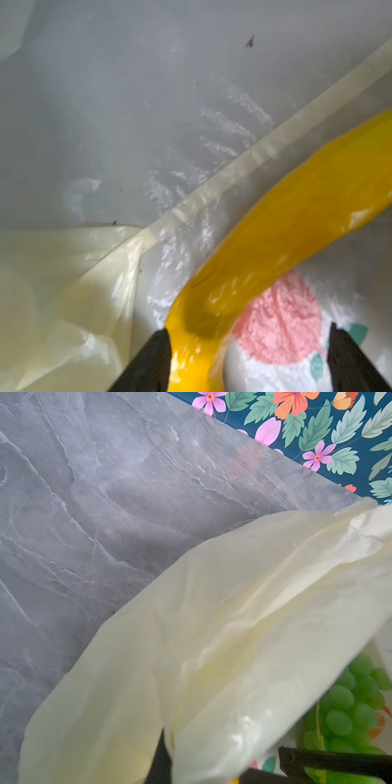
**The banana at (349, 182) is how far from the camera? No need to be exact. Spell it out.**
Eighty-three millimetres.

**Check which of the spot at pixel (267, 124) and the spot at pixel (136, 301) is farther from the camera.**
The spot at pixel (136, 301).

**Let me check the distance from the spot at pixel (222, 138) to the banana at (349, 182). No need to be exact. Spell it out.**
Sixty-one millimetres.

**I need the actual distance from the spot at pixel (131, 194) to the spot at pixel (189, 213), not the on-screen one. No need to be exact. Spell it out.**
Thirty-five millimetres.

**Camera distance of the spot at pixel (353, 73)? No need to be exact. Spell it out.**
Ninety-eight millimetres.

